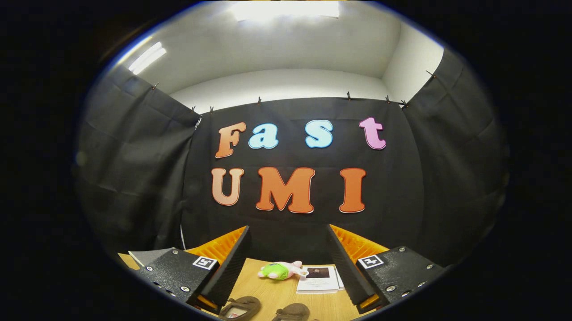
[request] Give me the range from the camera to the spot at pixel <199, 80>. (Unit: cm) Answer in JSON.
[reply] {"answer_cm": 205.4}
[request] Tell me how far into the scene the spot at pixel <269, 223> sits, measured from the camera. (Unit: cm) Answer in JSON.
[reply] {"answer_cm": 84.5}
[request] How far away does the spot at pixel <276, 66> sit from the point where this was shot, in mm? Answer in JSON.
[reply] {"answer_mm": 1989}
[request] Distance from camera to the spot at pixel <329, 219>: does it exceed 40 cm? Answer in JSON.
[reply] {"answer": true}
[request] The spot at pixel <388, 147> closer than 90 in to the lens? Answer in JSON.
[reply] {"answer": true}
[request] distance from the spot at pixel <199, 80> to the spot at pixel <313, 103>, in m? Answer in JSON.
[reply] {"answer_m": 2.673}
